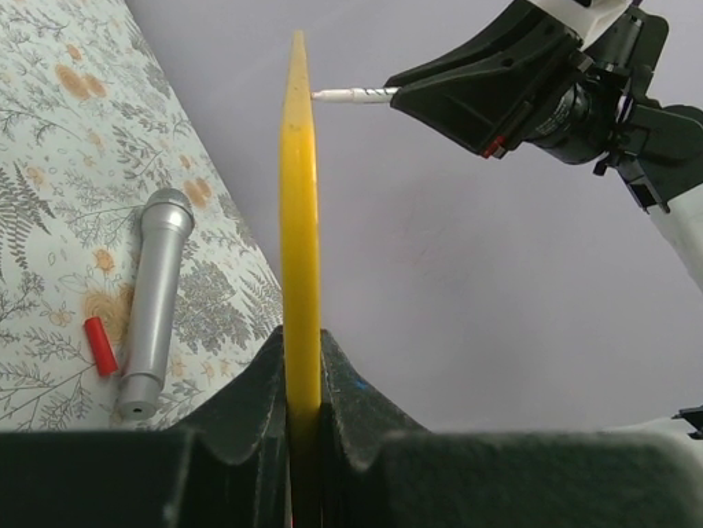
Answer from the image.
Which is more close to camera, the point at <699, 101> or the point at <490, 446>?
The point at <490, 446>.
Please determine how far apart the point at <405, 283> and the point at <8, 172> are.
511 mm.
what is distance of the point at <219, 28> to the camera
767 mm.
